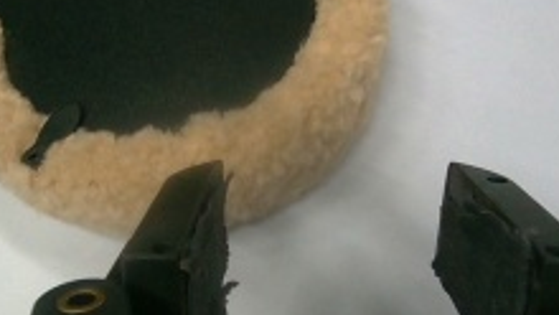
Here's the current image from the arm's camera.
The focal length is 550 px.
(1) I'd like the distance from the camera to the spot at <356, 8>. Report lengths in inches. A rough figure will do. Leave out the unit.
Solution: 6
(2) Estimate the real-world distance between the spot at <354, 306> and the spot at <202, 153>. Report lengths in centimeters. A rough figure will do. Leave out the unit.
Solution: 5
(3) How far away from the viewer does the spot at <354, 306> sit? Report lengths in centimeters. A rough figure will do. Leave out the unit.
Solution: 14
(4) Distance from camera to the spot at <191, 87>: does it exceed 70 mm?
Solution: Yes.
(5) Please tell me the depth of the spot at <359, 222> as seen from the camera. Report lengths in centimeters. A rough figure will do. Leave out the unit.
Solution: 15
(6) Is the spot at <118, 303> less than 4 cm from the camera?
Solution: No.
